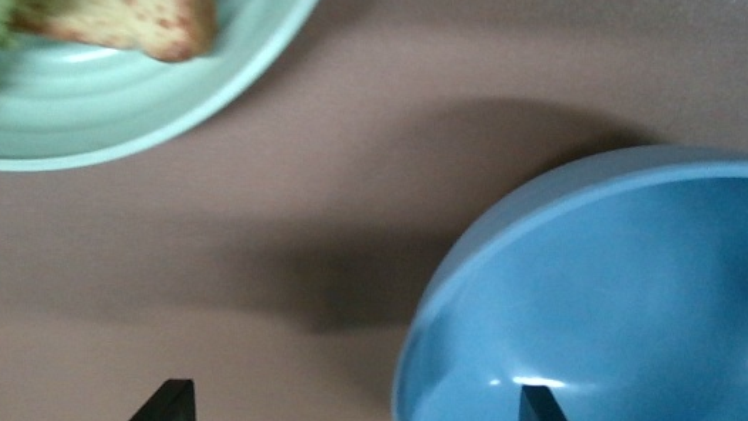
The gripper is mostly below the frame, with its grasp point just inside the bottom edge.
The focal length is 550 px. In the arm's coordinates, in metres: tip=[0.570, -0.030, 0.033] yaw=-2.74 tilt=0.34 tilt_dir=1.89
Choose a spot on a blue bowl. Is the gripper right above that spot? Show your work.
Blue bowl: at (654, 283)
Spot straight below the gripper: (366, 335)
Offset right in the image: about 0.096 m
Offset up in the image: about 0.026 m
Image right, in the arm's axes = (cos(yaw), sin(yaw)) = (cos(-2.74), sin(-2.74)) = (-0.920, -0.391)
Image up, in the arm's axes = (-sin(yaw), cos(yaw)) = (0.391, -0.920)
Move = offset right * image right + offset up * image up = 0.096 * (-0.920, -0.391) + 0.026 * (0.391, -0.920) = (-0.078, -0.061) m
Target = tip + move = (0.570, -0.030) + (-0.078, -0.061) = (0.492, -0.091) m
Distance to move = sqrt((-0.078)^2 + (-0.061)^2) = 0.099 m
Lined up (within 0.02 m)? 0.099 >= 0.02, so no
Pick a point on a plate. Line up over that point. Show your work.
Plate: at (44, 105)
Spot straight below the gripper: (366, 335)
Offset right in the image: about -0.084 m
Offset up in the image: about 0.090 m
Image right, in the arm's axes = (cos(yaw), sin(yaw)) = (cos(-2.74), sin(-2.74)) = (-0.920, -0.391)
Image up, in the arm's axes = (-sin(yaw), cos(yaw)) = (0.391, -0.920)
Move = offset right * image right + offset up * image up = -0.084 * (-0.920, -0.391) + 0.090 * (0.391, -0.920) = (0.112, -0.050) m
Target = tip + move = (0.570, -0.030) + (0.112, -0.050) = (0.682, -0.080) m
Distance to move = sqrt(0.112^2 + (-0.050)^2) = 0.123 m
Lined up before moving (within 0.02 m)? 0.123 >= 0.02, so no
